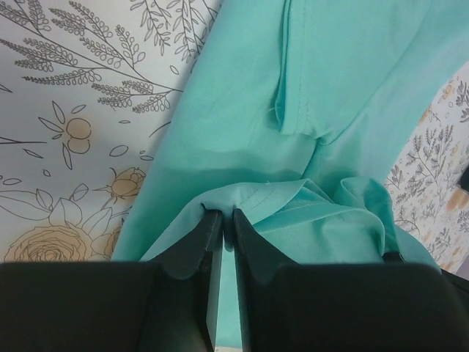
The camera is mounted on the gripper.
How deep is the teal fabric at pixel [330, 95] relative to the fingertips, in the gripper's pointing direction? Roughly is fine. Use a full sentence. Measured along the approach axis, the fingertips are short of the teal fabric at pixel [330, 95] by 73 mm.
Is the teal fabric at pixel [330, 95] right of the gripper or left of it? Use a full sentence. The lateral correction needed for the teal fabric at pixel [330, 95] is to the right.
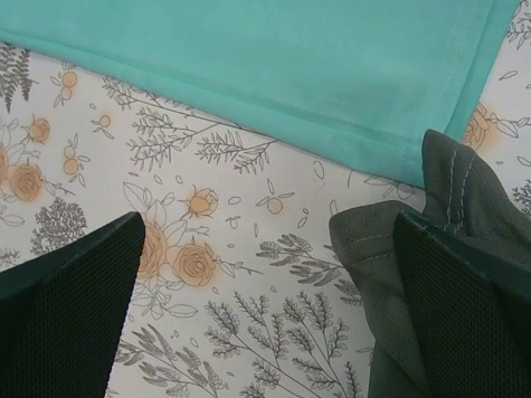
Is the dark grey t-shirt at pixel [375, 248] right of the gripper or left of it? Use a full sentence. The lateral correction needed for the dark grey t-shirt at pixel [375, 248] is to the right.
